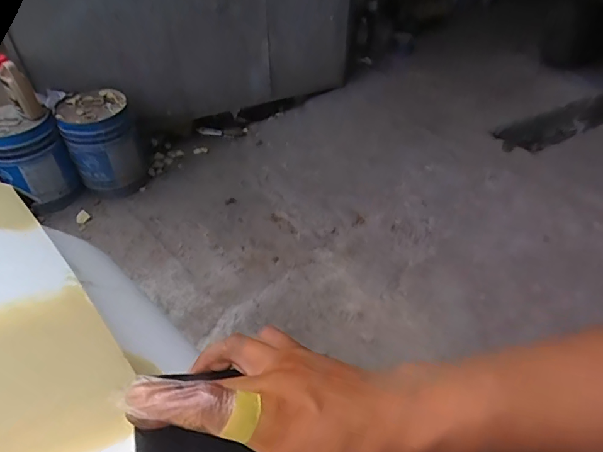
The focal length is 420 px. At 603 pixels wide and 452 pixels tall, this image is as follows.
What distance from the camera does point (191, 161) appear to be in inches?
79.67

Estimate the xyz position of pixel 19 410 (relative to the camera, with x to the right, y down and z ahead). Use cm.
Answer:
(-17.6, 11.5, 26.3)

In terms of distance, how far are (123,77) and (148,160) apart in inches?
14.16

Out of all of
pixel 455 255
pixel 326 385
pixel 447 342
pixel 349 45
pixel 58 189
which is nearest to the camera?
pixel 326 385

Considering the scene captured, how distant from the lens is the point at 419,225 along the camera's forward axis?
5.160ft

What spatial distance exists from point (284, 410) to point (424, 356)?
3.837 feet

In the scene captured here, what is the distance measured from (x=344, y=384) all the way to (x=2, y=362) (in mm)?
232

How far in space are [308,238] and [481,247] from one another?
600mm

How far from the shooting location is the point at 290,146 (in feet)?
6.170

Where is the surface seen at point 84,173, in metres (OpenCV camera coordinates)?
(-0.861, -0.208, 1.666)

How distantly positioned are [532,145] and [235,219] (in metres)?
1.726

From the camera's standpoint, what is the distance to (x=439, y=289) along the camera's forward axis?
1.402 m

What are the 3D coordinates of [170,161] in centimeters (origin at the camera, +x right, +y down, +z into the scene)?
(-61.2, -30.2, 197.2)

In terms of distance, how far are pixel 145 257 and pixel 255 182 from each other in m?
0.540

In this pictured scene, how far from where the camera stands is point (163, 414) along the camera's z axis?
0.213 m

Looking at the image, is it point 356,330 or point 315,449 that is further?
point 356,330

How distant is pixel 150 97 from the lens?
1930 mm

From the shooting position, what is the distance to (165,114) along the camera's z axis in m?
2.019

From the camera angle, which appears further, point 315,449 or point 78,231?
point 78,231

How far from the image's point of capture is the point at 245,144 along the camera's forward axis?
1.986m

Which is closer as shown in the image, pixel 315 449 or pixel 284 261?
pixel 315 449

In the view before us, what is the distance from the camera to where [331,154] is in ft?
6.255

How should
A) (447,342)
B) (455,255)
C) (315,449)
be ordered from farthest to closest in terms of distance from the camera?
(455,255) > (447,342) > (315,449)
